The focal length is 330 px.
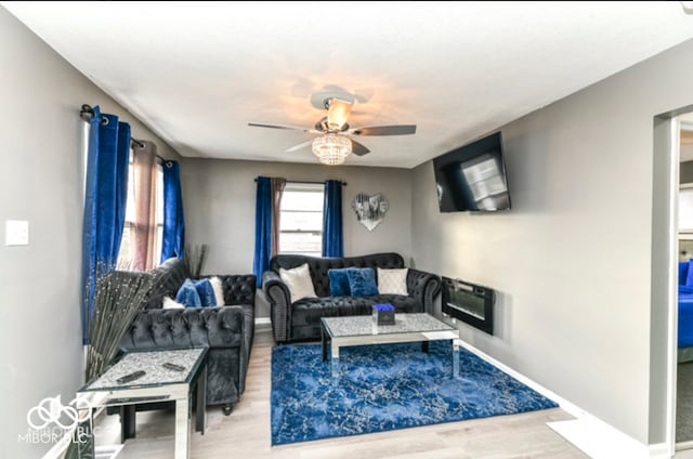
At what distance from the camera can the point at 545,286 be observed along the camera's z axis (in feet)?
9.09

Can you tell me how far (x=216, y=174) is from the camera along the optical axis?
478 centimetres

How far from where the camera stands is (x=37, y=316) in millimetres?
1804

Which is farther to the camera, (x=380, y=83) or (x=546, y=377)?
(x=546, y=377)

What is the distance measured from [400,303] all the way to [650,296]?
100 inches

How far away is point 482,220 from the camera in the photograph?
142 inches

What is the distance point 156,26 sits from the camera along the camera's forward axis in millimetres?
1666

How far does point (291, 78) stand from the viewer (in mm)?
2229

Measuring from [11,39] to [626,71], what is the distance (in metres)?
3.46

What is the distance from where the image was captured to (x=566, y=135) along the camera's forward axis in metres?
2.57

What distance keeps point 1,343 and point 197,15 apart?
1.81 m

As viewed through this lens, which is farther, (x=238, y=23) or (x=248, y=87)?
(x=248, y=87)

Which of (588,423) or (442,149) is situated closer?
(588,423)

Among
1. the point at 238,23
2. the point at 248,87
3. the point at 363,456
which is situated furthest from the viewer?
the point at 248,87

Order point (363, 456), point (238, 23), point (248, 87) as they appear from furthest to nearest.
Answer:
point (248, 87)
point (363, 456)
point (238, 23)

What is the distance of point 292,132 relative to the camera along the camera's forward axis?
11.3 ft

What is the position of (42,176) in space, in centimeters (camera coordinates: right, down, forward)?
(-169, -29, 185)

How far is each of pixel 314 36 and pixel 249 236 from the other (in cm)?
355

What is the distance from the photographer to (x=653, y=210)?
200cm

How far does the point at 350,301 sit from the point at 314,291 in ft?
1.99

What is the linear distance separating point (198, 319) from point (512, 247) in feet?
9.08

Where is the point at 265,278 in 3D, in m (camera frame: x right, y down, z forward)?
(-1.01, 0.62, 4.17)

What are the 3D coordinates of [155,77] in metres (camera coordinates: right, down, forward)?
(-1.29, -1.02, 2.24)
